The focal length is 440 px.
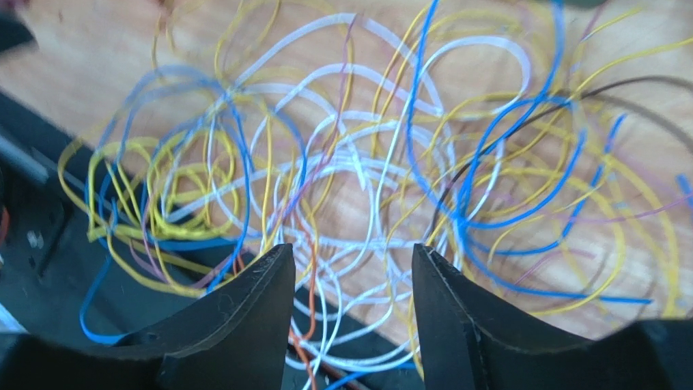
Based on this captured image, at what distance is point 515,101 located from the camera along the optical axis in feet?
0.771

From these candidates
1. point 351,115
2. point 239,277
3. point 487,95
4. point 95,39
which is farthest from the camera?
point 95,39

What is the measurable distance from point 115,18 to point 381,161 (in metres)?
0.278

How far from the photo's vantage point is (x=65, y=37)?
0.401 m

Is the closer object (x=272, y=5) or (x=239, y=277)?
(x=239, y=277)

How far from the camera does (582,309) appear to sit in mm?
208

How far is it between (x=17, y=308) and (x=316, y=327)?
0.915ft

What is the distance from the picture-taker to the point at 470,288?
4.03 inches

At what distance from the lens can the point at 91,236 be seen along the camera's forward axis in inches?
13.59

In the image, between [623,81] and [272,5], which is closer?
[623,81]

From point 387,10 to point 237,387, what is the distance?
25.1 cm

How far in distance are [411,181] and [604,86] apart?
0.108 metres

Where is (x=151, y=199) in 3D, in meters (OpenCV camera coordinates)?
(-0.140, 0.003, 0.319)

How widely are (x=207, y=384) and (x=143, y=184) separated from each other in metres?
0.301

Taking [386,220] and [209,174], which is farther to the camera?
[209,174]

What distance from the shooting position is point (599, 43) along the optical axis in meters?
0.225

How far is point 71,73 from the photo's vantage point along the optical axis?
0.391m

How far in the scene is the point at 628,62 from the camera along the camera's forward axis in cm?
21.8

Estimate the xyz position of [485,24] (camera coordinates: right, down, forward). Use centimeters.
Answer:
(7.9, -9.6, 25.0)

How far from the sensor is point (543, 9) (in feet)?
0.780

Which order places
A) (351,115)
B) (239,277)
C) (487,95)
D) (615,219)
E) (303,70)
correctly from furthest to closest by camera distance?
1. (303,70)
2. (351,115)
3. (487,95)
4. (615,219)
5. (239,277)

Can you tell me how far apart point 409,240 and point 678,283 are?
127 mm

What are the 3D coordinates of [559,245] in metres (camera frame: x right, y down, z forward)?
(0.106, 0.025, 0.216)
